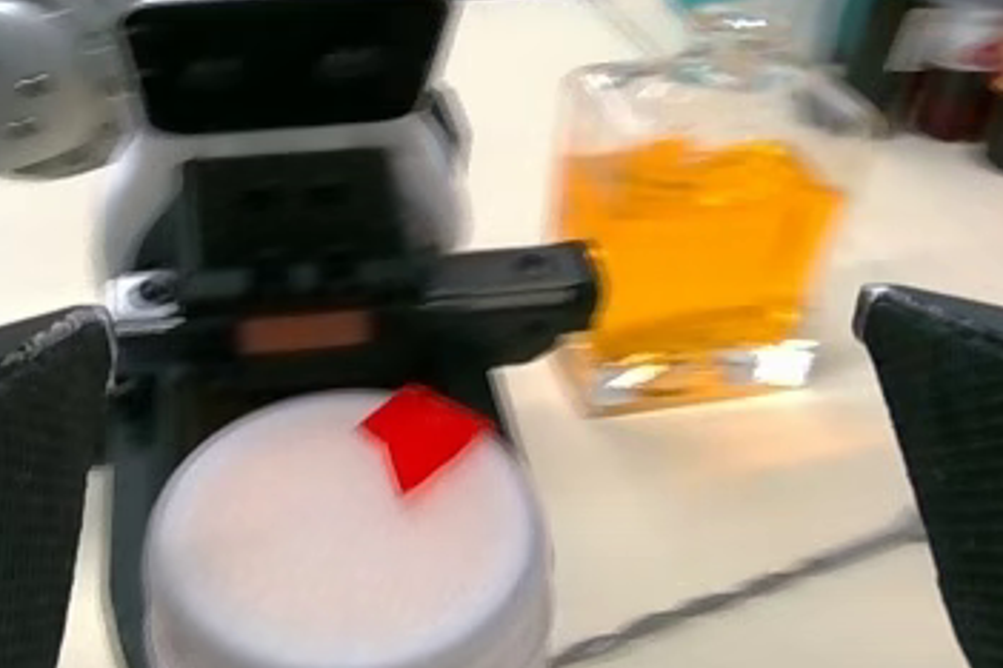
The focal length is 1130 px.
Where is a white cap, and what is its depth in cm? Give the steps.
Location: (344, 629)
Opposite edges: (148, 624), (551, 605)
Apparent size = √((551 − 148)² + (624 − 605)²) = 403 px
Actual size ≈ 3.3 cm
Depth = focal length × actual size ÷ apparent size = 1130 × 3.3 ÷ 403 = 9.3 cm
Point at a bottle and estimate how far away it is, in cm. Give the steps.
Location: (712, 158)
Opposite edges: (557, 161), (856, 184)
Apparent size = √((856 − 557)² + (184 − 161)²) = 300 px
Actual size ≈ 9.7 cm
Depth = focal length × actual size ÷ apparent size = 1130 × 9.7 ÷ 300 = 36.5 cm
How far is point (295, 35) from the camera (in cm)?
13.7
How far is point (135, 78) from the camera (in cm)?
14.5
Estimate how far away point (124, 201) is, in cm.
17.5
